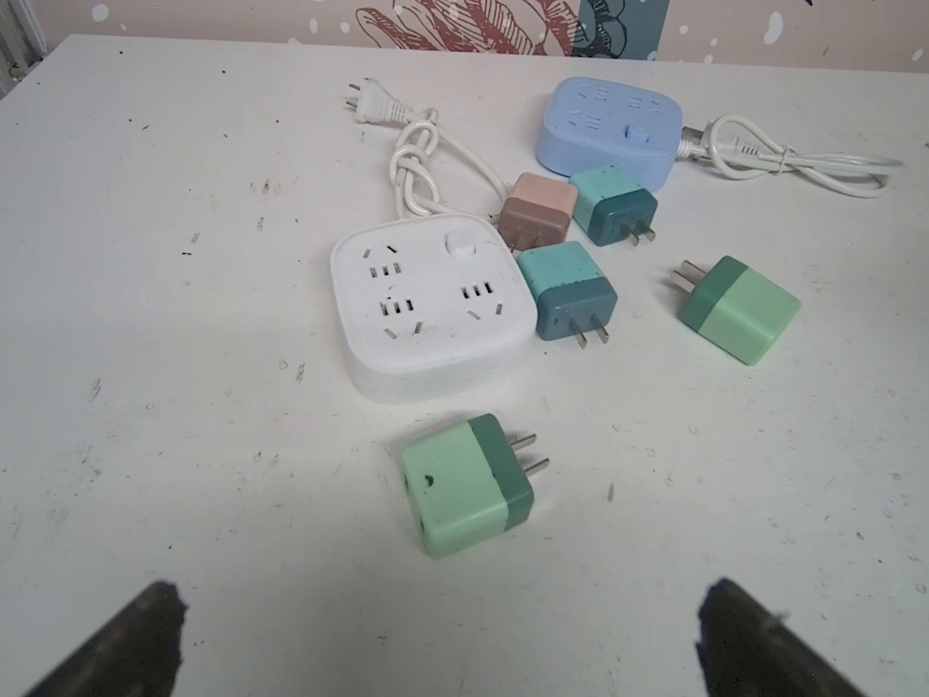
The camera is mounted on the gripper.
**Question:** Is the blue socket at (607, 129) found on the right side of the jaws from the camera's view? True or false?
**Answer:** True.

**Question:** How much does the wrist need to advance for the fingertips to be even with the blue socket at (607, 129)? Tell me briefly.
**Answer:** Around 32.3cm forward.

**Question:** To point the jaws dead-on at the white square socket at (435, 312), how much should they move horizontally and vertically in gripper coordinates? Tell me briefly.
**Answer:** Move the gripper 0.2cm right and 3.1cm down.

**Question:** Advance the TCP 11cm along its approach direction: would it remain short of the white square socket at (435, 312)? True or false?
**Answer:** True.

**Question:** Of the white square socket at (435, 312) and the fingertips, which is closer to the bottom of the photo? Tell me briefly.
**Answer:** The fingertips are closer to the bottom edge than the white square socket at (435, 312).

